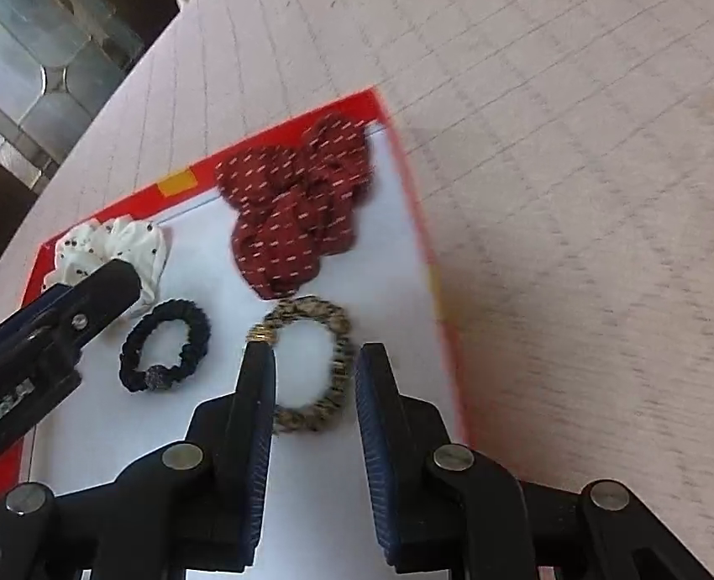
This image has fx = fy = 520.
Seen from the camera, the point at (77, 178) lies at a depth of 17 inches.
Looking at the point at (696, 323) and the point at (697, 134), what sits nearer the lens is the point at (696, 323).
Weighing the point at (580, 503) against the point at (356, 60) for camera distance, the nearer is the point at (580, 503).
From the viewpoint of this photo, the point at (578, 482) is 6 inches away.
